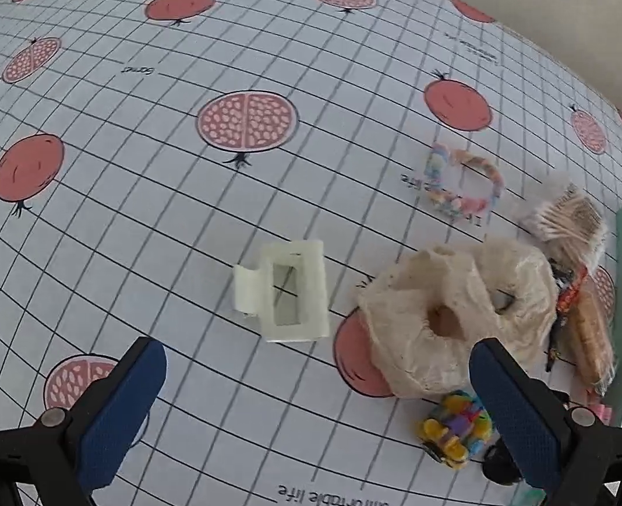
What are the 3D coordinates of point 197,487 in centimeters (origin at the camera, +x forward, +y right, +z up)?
(15.7, -6.1, -12.7)

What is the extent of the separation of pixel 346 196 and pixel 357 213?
13 millimetres

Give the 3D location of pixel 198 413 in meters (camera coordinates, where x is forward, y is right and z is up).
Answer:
(0.170, -0.060, -0.085)

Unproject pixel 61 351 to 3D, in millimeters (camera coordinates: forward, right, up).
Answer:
(165, -144, -59)

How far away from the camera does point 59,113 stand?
0.694ft

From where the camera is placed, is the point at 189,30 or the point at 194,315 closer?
the point at 194,315

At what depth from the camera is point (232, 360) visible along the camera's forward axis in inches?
7.25

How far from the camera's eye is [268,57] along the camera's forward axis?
26.5cm

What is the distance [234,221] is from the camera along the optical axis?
212 mm

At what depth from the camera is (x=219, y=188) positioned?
21.8 cm

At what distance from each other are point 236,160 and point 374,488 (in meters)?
0.219

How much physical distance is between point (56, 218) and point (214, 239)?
110 mm

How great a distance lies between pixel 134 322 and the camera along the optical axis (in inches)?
7.09

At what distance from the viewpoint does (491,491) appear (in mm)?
176

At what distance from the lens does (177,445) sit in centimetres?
16.2

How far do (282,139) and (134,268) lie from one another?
13.0cm

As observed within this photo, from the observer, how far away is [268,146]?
9.26 inches

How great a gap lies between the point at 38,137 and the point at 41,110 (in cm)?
2.9

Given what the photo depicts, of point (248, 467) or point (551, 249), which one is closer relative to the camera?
point (248, 467)

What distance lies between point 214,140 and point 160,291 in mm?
107
